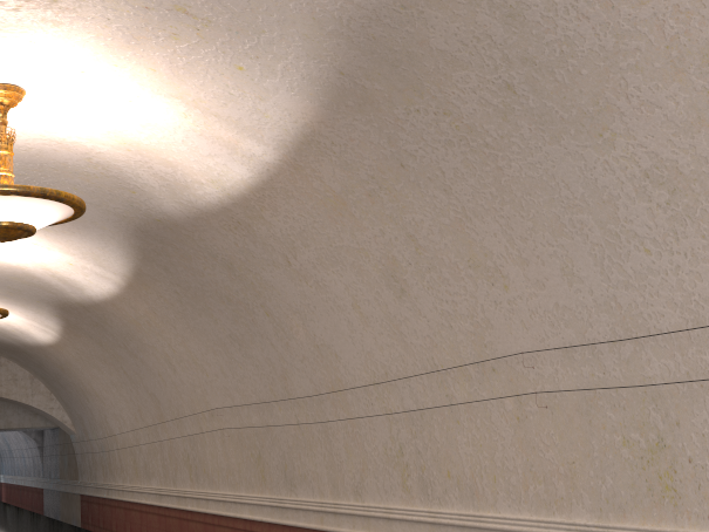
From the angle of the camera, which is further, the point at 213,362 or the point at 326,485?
the point at 213,362

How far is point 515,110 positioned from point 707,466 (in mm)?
1854

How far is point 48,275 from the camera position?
12.0 m

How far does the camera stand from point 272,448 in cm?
1007

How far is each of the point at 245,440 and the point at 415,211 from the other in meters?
5.40

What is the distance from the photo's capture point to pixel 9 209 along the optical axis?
6021 millimetres

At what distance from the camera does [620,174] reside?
4632 mm

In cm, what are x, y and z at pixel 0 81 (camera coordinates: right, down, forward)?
(-215, -112, 626)

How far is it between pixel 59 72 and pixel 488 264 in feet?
9.08

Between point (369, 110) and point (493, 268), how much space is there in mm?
1115

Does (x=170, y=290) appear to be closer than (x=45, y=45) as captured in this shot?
No

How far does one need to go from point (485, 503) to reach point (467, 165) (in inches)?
92.1

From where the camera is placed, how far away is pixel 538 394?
5893 millimetres

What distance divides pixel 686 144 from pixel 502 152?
107cm

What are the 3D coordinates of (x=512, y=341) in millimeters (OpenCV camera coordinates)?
(901, 433, 5960)

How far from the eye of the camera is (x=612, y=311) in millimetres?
5125

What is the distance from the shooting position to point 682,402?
4.88m

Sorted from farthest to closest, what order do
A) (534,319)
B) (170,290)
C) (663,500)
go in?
(170,290) → (534,319) → (663,500)

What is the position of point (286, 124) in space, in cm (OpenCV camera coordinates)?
(-40, -83, 615)

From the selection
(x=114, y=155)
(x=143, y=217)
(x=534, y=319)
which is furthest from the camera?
(x=143, y=217)

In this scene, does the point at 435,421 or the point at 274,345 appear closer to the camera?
the point at 435,421

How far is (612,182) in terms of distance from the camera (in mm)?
4700

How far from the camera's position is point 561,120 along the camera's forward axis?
4680 mm
